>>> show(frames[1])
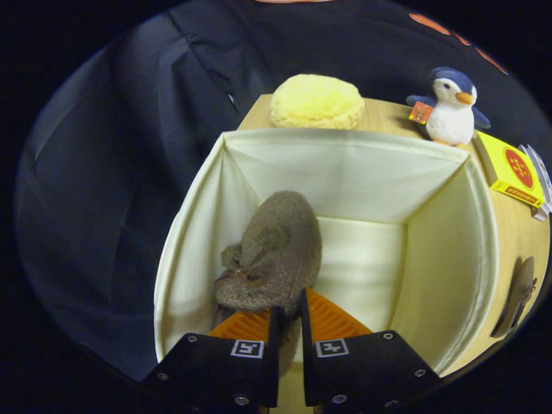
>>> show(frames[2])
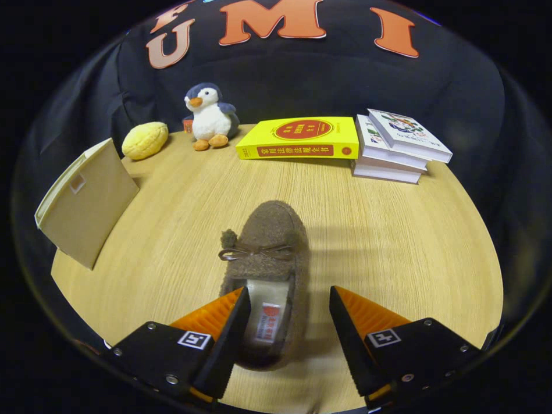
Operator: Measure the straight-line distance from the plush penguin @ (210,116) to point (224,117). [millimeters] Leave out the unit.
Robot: 39
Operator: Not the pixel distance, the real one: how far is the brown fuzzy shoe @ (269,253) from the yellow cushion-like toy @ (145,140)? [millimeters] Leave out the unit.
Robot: 571
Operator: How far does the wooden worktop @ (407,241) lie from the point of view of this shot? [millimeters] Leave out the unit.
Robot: 220
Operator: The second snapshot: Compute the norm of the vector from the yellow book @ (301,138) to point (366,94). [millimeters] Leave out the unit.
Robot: 350
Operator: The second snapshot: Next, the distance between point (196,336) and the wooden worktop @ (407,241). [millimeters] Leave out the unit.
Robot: 275
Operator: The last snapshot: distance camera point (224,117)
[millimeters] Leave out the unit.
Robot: 443
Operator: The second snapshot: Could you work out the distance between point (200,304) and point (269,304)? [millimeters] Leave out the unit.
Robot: 115
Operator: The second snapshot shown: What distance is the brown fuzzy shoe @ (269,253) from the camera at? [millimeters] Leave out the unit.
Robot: 174
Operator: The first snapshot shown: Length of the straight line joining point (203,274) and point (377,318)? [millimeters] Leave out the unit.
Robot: 214
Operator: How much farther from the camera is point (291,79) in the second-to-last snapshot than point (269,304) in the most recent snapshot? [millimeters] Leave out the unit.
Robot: 115
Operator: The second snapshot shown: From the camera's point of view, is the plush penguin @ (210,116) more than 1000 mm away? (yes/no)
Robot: No
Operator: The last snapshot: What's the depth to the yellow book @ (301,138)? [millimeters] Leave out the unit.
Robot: 357
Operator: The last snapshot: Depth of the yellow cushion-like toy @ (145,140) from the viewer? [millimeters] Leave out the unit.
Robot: 456
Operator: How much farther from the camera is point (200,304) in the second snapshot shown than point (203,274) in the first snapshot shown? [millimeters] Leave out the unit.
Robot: 69
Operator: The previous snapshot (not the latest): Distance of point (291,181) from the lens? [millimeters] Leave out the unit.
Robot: 179
